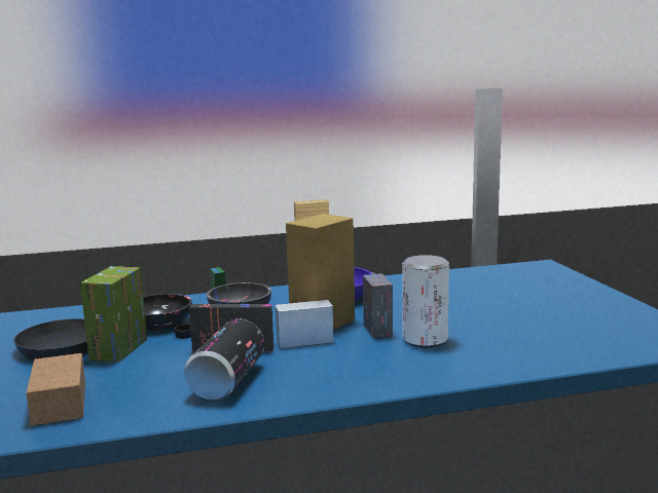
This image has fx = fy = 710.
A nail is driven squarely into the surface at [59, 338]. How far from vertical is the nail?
0 degrees.
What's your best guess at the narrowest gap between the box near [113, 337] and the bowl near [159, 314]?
0.7 in.
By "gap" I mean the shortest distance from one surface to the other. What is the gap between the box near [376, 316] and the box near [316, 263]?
1.0 in.
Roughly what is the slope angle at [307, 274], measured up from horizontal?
90 degrees.
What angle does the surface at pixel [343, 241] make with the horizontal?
90 degrees.
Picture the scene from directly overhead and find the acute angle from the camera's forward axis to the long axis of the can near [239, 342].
13 degrees.
